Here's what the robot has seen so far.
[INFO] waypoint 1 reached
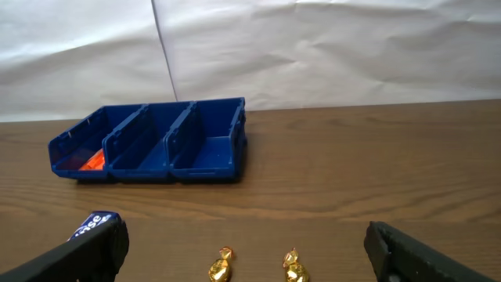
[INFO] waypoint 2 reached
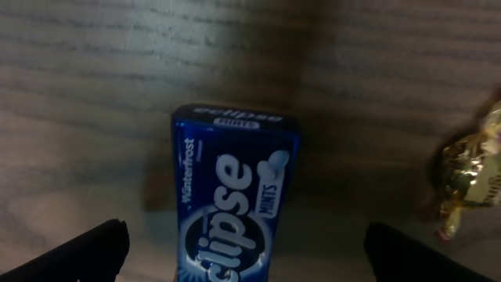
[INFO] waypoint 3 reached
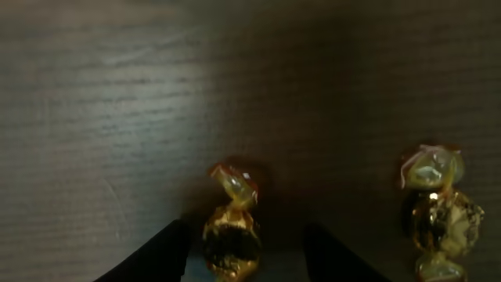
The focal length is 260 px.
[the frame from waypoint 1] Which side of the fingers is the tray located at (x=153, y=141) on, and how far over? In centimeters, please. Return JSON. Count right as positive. {"right_cm": -19.4}
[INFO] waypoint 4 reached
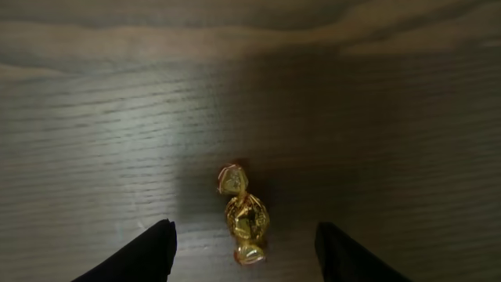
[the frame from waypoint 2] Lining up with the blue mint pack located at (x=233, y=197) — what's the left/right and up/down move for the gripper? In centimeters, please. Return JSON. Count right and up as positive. {"right_cm": -0.5, "up_cm": 2.1}
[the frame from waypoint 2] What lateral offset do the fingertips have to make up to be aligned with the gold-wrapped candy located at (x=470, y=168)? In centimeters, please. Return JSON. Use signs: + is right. {"right_cm": 7.6}
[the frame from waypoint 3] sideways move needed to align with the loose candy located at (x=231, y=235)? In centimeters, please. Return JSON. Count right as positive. {"right_cm": -0.6}
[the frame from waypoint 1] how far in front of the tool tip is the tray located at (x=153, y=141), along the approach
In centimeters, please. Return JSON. {"value_cm": 36.4}
